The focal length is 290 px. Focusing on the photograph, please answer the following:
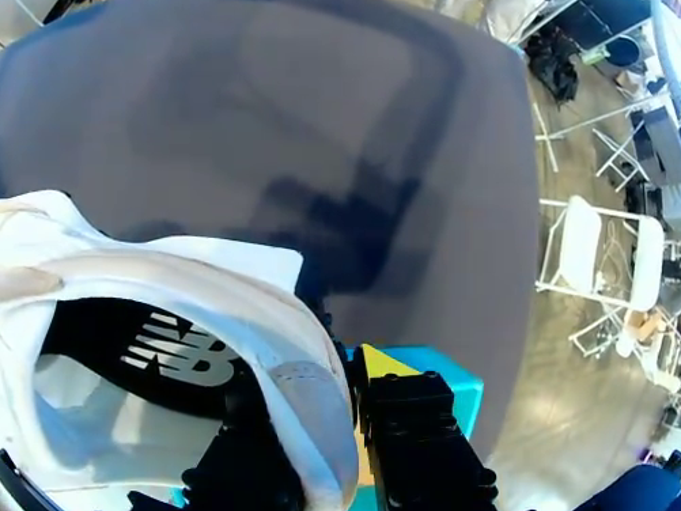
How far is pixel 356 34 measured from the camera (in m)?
0.385

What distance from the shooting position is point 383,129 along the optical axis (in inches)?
15.69

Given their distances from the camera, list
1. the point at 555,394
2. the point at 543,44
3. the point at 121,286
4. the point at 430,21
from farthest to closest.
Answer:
1. the point at 555,394
2. the point at 543,44
3. the point at 430,21
4. the point at 121,286

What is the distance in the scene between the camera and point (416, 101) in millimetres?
407

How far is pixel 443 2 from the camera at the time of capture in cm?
98.9

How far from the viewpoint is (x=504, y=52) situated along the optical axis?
445 mm

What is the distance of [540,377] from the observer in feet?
4.835

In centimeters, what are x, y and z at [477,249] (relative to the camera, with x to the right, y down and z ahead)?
(22.5, -0.7, 43.4)

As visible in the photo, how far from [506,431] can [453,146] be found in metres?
1.960

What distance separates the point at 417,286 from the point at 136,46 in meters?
0.644

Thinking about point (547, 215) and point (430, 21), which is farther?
point (547, 215)

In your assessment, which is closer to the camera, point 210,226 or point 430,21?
point 210,226

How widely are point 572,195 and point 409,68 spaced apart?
185.3cm

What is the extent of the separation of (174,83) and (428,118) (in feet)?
1.364

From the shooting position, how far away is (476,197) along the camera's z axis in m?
0.431

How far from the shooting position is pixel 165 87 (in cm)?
33.3

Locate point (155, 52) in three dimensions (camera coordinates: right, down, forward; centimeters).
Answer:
(-32.0, -34.1, 32.2)

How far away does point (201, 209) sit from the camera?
35.6 centimetres

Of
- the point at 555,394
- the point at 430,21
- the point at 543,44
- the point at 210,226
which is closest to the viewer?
the point at 210,226

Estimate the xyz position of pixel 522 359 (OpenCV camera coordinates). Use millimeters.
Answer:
(364, 216, 468)

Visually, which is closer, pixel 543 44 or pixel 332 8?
pixel 332 8

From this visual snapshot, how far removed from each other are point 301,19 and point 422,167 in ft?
1.096

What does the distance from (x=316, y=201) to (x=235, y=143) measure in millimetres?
142
